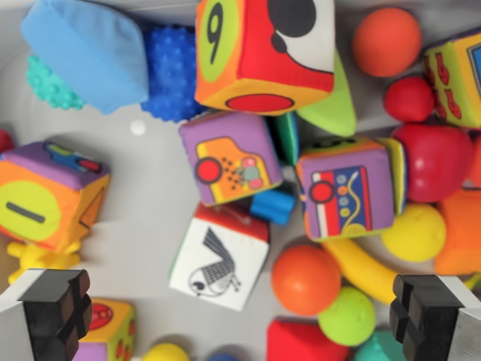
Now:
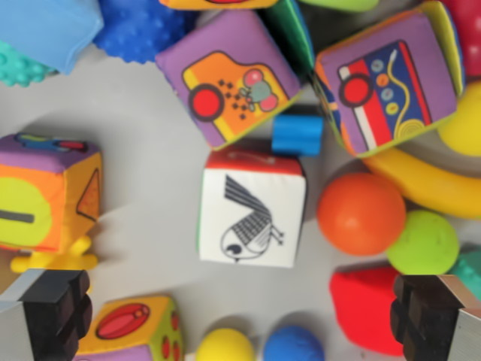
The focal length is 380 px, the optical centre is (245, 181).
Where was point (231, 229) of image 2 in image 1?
[200, 269]
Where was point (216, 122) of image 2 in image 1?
[212, 186]
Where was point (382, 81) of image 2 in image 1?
[342, 191]
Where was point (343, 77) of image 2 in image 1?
[315, 180]
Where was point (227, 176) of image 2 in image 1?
[209, 228]
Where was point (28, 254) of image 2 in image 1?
[26, 244]
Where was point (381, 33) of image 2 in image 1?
[350, 157]
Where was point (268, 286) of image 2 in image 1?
[217, 317]
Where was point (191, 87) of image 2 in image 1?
[200, 156]
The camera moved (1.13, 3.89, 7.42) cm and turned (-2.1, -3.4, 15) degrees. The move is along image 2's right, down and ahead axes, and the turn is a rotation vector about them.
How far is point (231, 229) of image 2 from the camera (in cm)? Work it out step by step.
Same point in image 1: (200, 269)
Lens distortion: small
Without the rotation = (200, 269) rotated by (2.1, 3.4, -15) degrees = (245, 260)
Disparity in y = 260 - 229 = 31 px
Pixels from centre = 260 - 181 = 79 px
Depth = (focal length * move down - pixels from centre * move ahead) / disparity = (380 * 3.89 - 79 * 7.42) / 31 = (1478.2 - 586.18) / 31 = 892.02 / 31 = 28.8 cm
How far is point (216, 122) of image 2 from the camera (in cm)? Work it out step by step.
Same point in image 1: (212, 186)
Lens distortion: small
Without the rotation = (212, 186) rotated by (2.1, 3.4, -15) degrees = (235, 178)
Disparity in y = 178 - 122 = 56 px
Pixels from centre = 178 - 181 = -3 px
Depth = (focal length * move down - pixels from centre * move ahead) / disparity = (380 * 3.89 - (-3) * 7.42) / 56 = (1478.2 - (-22.26)) / 56 = 1500.46 / 56 = 26.8 cm
